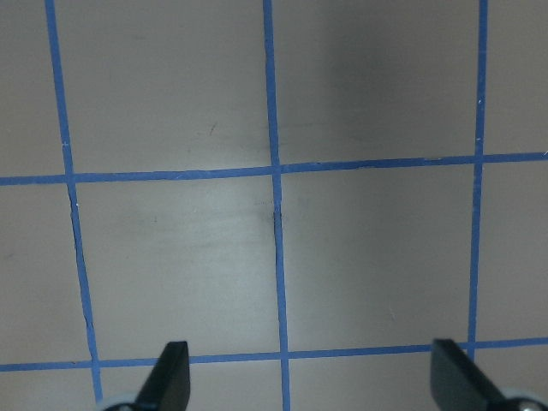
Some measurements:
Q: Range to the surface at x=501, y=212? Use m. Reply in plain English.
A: The camera is separated from the surface at x=501, y=212 by 0.481 metres.
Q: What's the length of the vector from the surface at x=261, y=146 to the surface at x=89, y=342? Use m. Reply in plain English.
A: The surface at x=261, y=146 and the surface at x=89, y=342 are 0.329 metres apart.
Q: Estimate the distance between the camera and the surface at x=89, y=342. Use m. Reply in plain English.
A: The camera is separated from the surface at x=89, y=342 by 0.500 metres.
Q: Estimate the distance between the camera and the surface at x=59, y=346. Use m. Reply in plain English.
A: From the viewpoint of this photo, the surface at x=59, y=346 is 0.500 metres away.
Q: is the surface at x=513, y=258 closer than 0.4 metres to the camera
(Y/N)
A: N.
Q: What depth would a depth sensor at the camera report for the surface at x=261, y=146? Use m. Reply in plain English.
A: The distance between the lens and the surface at x=261, y=146 is 0.463 metres.
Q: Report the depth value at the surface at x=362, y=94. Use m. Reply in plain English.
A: From where the picture was taken, the surface at x=362, y=94 is about 0.455 metres away.
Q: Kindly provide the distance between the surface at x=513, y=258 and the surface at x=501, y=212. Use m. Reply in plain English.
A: distance from the surface at x=513, y=258 to the surface at x=501, y=212 is roughly 0.061 metres
